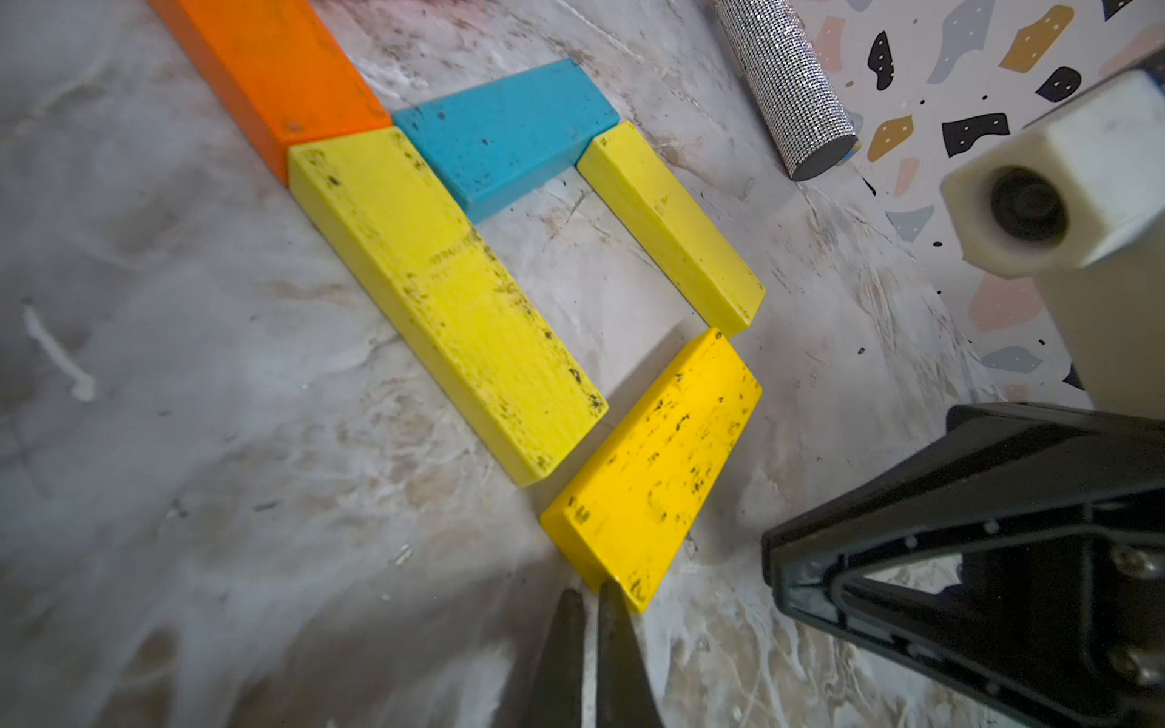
how wide would u say the deep yellow block is
Measure in millimeters. Roughly is fine.

about 32 mm

camera to the deep yellow block distance pls
Measure in millimeters. Roughly is fine.

about 109 mm

